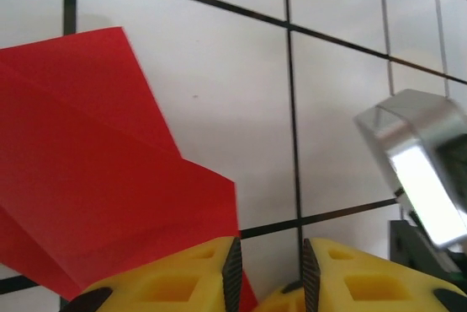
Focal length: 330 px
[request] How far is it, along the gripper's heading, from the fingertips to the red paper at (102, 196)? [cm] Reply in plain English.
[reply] Ignoring sideways offset, the red paper at (102, 196) is ahead of the fingertips along the gripper's pointing direction by 1.7 cm.
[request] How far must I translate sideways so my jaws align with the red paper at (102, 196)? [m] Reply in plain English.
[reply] The lateral offset of the red paper at (102, 196) from the gripper fingertips is 0.055 m to the left.
